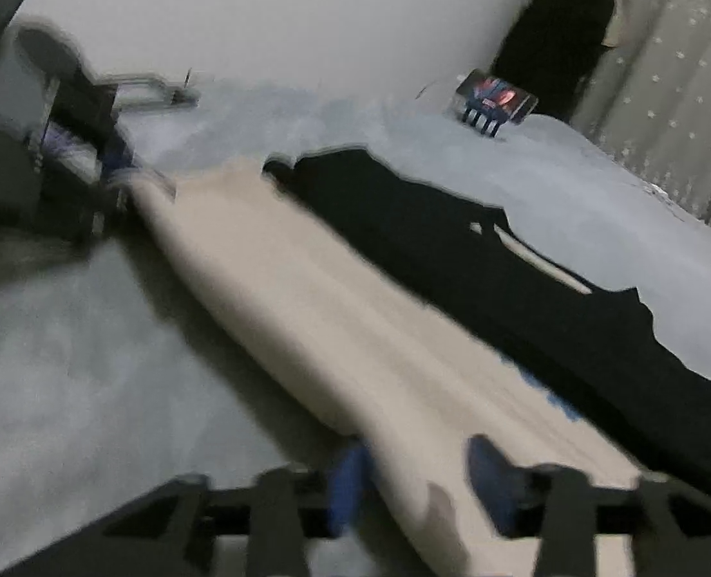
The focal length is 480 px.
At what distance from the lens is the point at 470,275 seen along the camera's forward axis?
1.039 ft

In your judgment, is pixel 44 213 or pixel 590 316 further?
pixel 590 316

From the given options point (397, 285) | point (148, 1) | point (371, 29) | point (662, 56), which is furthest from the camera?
point (662, 56)

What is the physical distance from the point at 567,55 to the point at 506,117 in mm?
1449

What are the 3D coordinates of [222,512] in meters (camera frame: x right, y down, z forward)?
(-0.027, 0.042, 0.083)

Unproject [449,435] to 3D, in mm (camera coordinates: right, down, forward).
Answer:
(36, 57, 177)

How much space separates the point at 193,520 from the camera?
7.3 centimetres

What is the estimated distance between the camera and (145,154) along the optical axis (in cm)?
34.8

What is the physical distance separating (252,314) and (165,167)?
0.216 metres

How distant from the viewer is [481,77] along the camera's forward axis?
94.9 cm

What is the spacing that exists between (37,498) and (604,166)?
4.701ft

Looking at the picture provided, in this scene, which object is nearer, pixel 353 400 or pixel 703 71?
pixel 353 400

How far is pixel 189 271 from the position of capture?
213 mm

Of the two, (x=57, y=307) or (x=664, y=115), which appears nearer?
(x=57, y=307)

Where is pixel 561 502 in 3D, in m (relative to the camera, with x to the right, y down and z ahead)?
(0.036, 0.038, 0.074)

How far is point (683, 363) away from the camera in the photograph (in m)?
0.343

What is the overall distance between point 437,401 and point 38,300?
0.638 ft

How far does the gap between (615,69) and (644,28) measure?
29.9 cm

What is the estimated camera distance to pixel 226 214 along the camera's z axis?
30.1 cm

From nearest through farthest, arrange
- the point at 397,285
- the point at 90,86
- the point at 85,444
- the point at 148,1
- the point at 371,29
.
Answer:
the point at 85,444
the point at 90,86
the point at 397,285
the point at 148,1
the point at 371,29

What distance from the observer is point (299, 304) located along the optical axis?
0.224 metres

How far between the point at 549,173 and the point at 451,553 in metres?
0.792

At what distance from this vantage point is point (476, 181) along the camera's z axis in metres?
0.561
